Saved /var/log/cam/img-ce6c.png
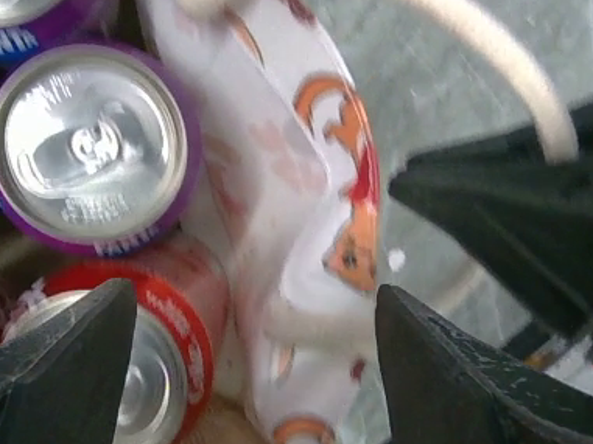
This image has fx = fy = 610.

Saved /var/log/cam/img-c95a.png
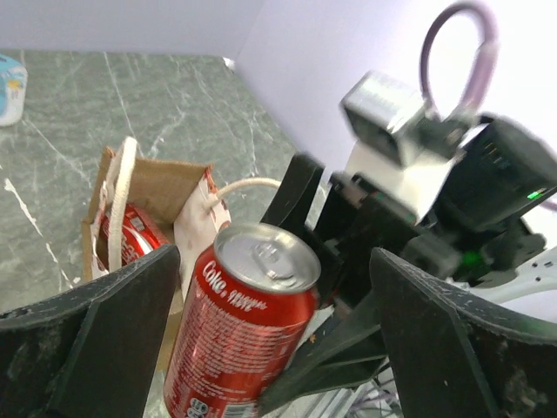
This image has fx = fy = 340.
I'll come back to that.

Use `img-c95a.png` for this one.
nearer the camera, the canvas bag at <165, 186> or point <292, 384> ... Point <292, 384>
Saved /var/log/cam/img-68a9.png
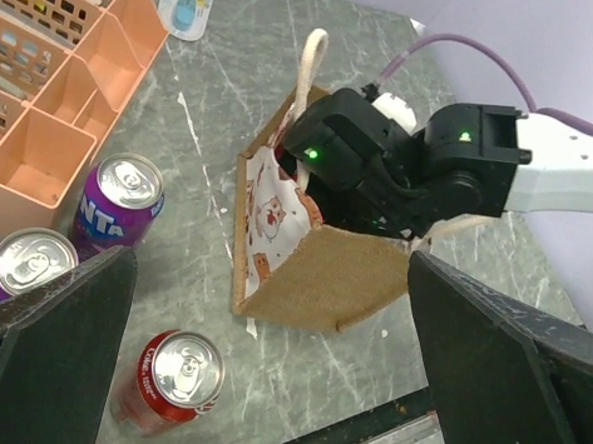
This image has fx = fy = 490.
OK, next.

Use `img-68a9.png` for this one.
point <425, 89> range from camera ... 94 cm
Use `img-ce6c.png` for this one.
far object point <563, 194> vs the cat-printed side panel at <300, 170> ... The cat-printed side panel at <300, 170>
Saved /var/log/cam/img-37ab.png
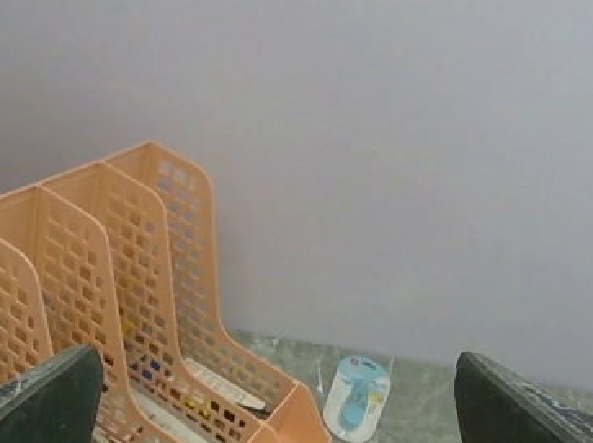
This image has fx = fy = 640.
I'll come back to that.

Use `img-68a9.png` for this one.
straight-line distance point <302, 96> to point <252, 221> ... 15 cm
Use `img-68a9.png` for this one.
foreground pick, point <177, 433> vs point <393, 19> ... Point <177, 433>
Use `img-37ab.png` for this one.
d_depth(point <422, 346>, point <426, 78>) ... 22 cm
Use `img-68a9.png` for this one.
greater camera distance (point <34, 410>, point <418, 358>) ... Point <418, 358>
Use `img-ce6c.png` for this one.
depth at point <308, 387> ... 17 cm
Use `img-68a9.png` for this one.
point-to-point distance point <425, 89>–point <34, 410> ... 95 cm
